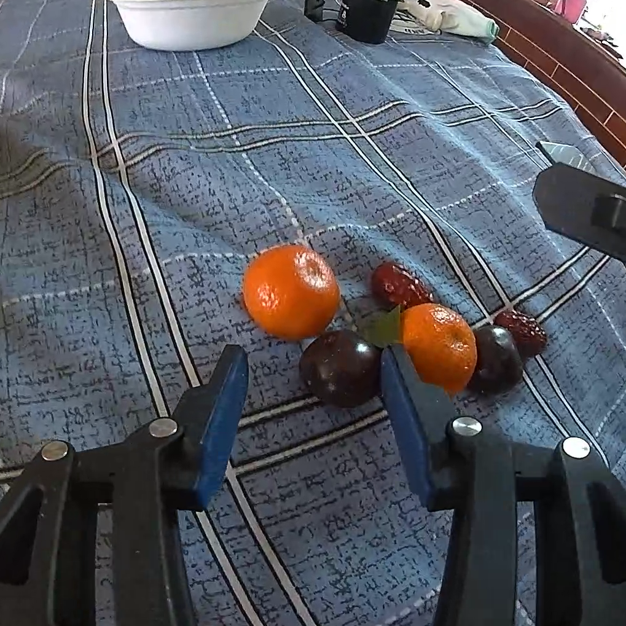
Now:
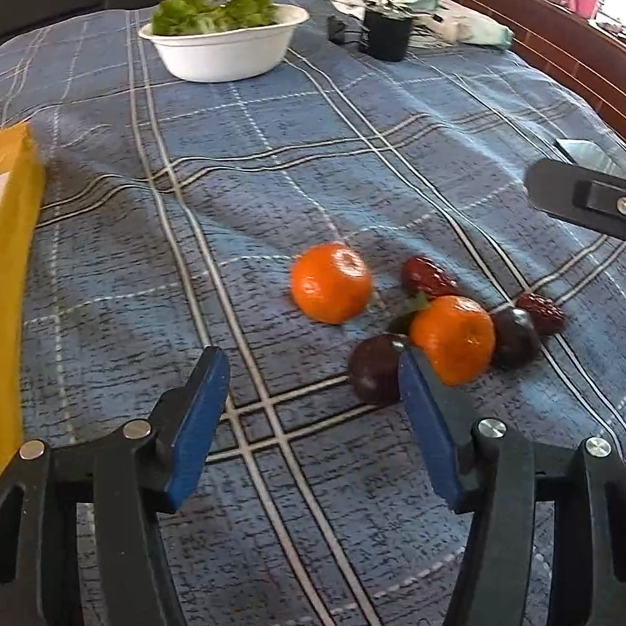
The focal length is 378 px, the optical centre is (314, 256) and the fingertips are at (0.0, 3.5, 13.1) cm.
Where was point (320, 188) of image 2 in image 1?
[283, 175]
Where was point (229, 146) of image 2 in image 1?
[184, 122]
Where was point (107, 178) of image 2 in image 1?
[46, 153]
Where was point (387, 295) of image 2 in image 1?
[355, 305]
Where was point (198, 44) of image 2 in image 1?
[162, 8]
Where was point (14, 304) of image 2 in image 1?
out of view
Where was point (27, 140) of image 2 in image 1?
out of view
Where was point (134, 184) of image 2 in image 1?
[75, 162]
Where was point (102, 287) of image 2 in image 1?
[32, 282]
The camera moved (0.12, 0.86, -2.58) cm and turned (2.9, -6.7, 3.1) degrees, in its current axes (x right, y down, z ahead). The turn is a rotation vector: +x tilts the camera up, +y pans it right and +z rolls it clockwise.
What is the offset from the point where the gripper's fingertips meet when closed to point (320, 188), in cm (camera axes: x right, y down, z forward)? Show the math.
Same point in image 1: (283, 175)
Lens distortion: small
With the camera's turn undone = (283, 175) rotated by (-2.9, 6.7, -3.1) degrees = (324, 196)
Shift in y = 196 - 188 = 8 px, too small to triangulate
Depth ≈ 22.4 cm
Right of the camera = (x - centre x) · depth / focal length = (320 - 314) · 22.4 / 378 = 0.4 cm
Down from the camera = (y - centre y) · depth / focal length = (188 - 256) · 22.4 / 378 = -4.0 cm
Offset = (right, down, depth) - fingertips = (0.4, -4.0, 22.4) - (0.0, 3.5, 13.1) = (0.4, -7.5, 9.3) cm
Would closing now pinch that exact spot? no
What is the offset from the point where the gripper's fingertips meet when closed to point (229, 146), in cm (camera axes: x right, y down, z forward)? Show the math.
Same point in image 1: (184, 122)
Lens distortion: too large to triangulate
Depth ≈ 24.2 cm
Right of the camera ≈ -5.7 cm
Down from the camera ≈ -7.4 cm
Offset = (right, down, depth) - fingertips = (-5.7, -7.4, 24.2) - (0.0, 3.5, 13.1) = (-5.7, -10.9, 11.1) cm
Would closing now pinch that exact spot? no
